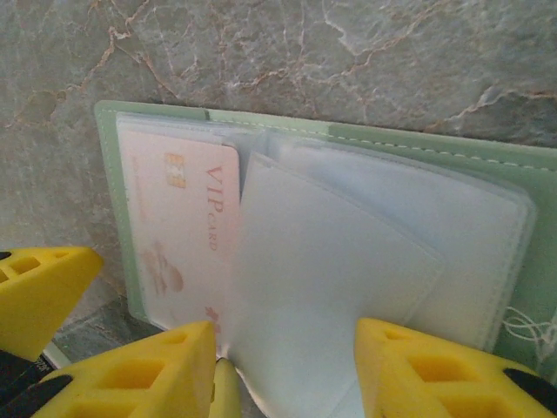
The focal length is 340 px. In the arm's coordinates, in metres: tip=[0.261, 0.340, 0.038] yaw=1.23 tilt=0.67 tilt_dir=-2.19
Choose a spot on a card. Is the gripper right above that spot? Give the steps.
Card: at (178, 226)
Spot straight below the gripper: (305, 316)
Gap right in the image ≈ -0.052 m
Gap up in the image ≈ 0.018 m
Image right, in the arm's axes = (cos(yaw), sin(yaw)) = (cos(1.23), sin(1.23)) = (0.334, 0.942)
Image up, in the arm's axes = (-sin(yaw), cos(yaw)) = (-0.942, 0.334)
Move = gap right × image right + gap up × image up = -0.052 × (0.334, 0.942) + 0.018 × (-0.942, 0.334) = (-0.034, -0.043) m
New position = tip + move = (0.261, 0.340) + (-0.034, -0.043) = (0.227, 0.297) m
Length of the move = √((-0.034)² + (-0.043)²) = 0.055 m
Lined up (within 0.02 m)? 0.055 ≥ 0.02, so no
